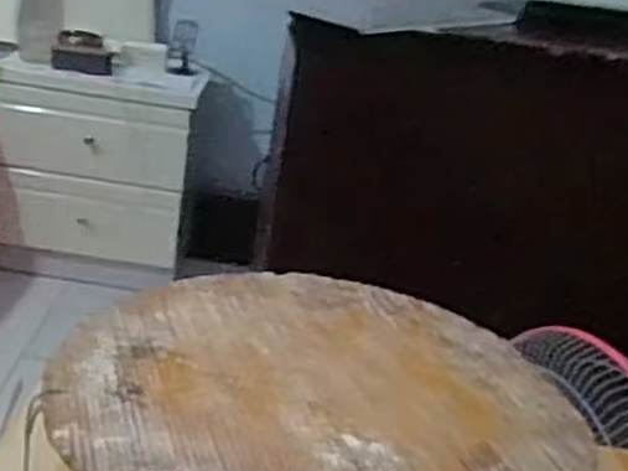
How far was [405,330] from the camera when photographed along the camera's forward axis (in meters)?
0.723

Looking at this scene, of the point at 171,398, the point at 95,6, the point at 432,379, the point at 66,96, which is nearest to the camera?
the point at 171,398

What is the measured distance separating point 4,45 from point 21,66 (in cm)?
11.2

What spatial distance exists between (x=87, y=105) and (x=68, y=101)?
0.146 feet

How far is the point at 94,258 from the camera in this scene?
85.39 inches

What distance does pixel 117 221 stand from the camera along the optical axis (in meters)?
2.096

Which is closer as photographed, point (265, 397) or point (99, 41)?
point (265, 397)

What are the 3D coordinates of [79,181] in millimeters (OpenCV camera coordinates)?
(-535, -123, 2072)

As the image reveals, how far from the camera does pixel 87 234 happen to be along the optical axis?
6.962 ft

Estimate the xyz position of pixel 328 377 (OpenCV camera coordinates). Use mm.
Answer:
(10, 99, 639)

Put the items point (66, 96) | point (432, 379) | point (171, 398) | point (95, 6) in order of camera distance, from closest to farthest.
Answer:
1. point (171, 398)
2. point (432, 379)
3. point (66, 96)
4. point (95, 6)

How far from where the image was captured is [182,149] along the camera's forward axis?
1996 millimetres

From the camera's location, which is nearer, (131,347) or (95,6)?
(131,347)

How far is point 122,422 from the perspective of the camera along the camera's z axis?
1.832 feet

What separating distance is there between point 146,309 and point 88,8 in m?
1.773

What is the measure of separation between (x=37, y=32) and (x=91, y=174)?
355mm

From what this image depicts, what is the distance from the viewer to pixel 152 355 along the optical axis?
2.092 ft

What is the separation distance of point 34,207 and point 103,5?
0.563 m

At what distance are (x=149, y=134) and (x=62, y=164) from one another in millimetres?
220

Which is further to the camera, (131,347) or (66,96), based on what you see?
(66,96)

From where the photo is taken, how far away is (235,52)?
92.59 inches

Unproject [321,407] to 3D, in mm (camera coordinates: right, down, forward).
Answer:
(5, 114, 603)

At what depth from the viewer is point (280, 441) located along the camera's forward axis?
1.841 feet
